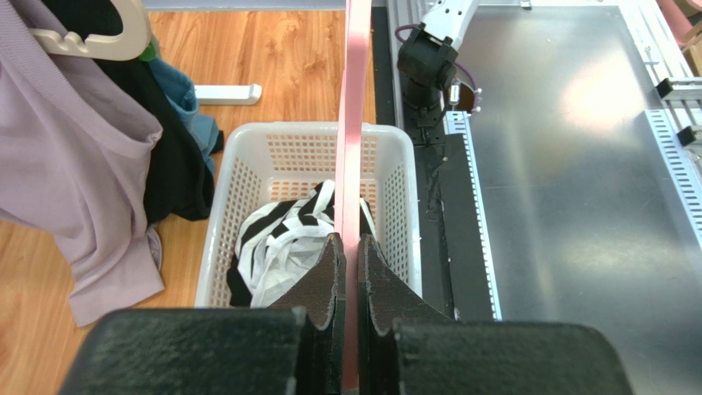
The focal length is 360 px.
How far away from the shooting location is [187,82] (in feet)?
1.218

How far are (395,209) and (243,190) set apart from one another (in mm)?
224

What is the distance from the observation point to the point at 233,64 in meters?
0.698

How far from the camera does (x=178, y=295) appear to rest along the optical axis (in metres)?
0.523

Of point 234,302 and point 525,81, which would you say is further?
point 525,81

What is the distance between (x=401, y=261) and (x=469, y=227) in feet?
0.512

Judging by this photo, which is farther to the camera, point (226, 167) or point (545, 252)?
point (545, 252)

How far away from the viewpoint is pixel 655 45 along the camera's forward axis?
0.730 m

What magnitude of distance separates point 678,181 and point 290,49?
29.41 inches

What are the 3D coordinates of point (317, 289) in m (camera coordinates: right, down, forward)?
(-0.010, 0.022, 0.089)

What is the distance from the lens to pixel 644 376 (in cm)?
48.6

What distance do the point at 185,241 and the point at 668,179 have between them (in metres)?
0.815

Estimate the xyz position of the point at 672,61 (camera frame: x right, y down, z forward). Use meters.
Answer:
(0.640, -0.283, 0.714)

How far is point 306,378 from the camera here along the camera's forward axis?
3.9 cm

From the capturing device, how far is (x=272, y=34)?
28.80 inches

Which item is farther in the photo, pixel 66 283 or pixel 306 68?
pixel 306 68

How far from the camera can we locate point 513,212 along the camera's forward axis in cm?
57.9

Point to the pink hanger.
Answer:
(352, 124)
